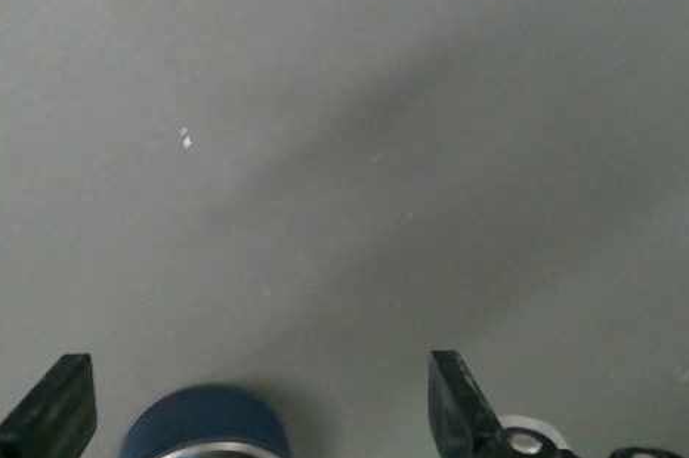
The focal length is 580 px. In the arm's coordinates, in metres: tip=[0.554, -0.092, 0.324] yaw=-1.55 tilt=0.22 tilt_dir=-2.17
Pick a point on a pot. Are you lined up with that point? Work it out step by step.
Pot: pixel (204, 426)
Spot straight below the gripper: (214, 164)
Gap right in the picture ≈ -0.021 m
Gap up in the picture ≈ -0.213 m
Picture right, in the arm's axes = (cos(yaw), sin(yaw)) = (cos(-1.55), sin(-1.55)) = (0.021, -1.000)
Picture up, in the arm's axes = (-sin(yaw), cos(yaw)) = (1.000, 0.021)
Move = gap right × picture right + gap up × picture up = -0.021 × (0.021, -1.000) + (-0.213) × (1.000, 0.021) = (-0.213, 0.017) m
New position = tip + move = (0.554, -0.092) + (-0.213, 0.017) = (0.341, -0.075) m
Length of the move = √((-0.213)² + 0.017²) = 0.214 m
Lined up (within 0.02 m)? 0.214 ≥ 0.02, so no
